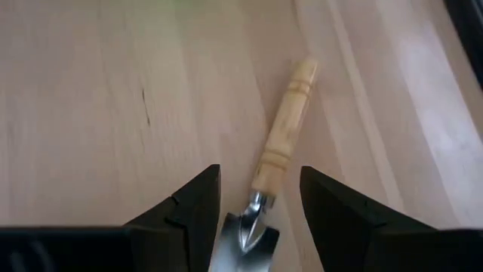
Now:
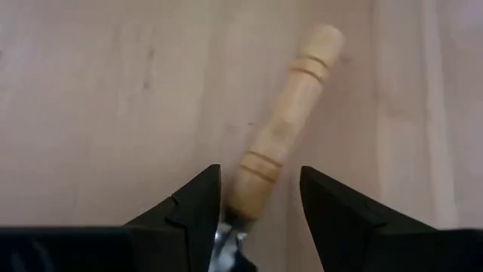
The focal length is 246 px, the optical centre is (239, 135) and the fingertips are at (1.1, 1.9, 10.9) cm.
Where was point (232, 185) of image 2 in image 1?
[255, 174]
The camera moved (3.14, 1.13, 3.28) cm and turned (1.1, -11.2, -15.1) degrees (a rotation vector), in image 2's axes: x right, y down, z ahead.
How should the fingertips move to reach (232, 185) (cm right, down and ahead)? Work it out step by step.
In image 1: (255, 174)
Lens distortion: small
Without the rotation = (255, 174) rotated by (-1.1, 11.2, 15.1) degrees = (292, 189)
Shift in x = 292 − 232 = 60 px
Pixels from centre = 292 − 239 = 53 px
Depth = (focal length × move right − pixels from centre × move ahead) / shift = (246 × 3.14 − 53 × 3.28) / 60 = (772.44 − 173.84) / 60 = 598.6 / 60 = 10.0 cm
Right of the camera = (x − centre x) × depth / focal length = (232 − 239) × 10.0 / 246 = -0.3 cm
Down from the camera = (y − centre y) × depth / focal length = (185 − 135) × 10.0 / 246 = 2.0 cm
From the fingertips = (right, down, depth) − fingertips = (-0.3, 2.0, 10.0) − (1.1, 1.9, 10.9) = (-1.4, 0.1, -0.9) cm
Between the fingers? yes
